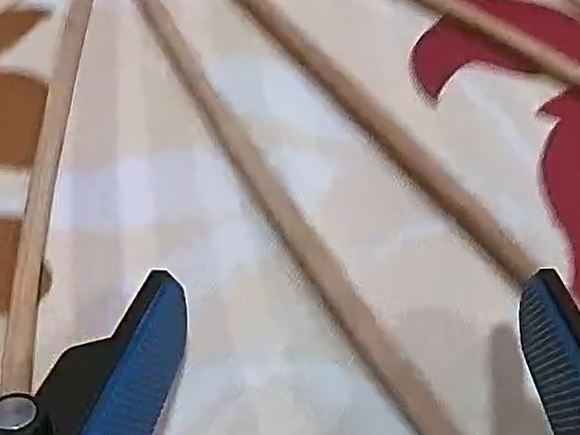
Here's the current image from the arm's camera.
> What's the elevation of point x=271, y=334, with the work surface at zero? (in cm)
0.0 cm.
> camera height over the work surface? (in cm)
12.0 cm.
